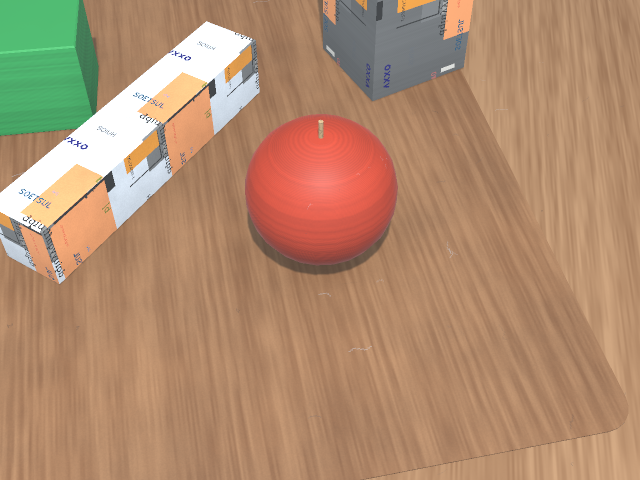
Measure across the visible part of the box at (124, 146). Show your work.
True size ≈ 19.4 cm
Opposite edges: (11, 256), (241, 35)
Apparent size = √((241 − 11)² + (256 − 35)²) = 319 px
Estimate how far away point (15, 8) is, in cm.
53.6
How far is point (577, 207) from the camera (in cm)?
51.0
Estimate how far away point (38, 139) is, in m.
0.550
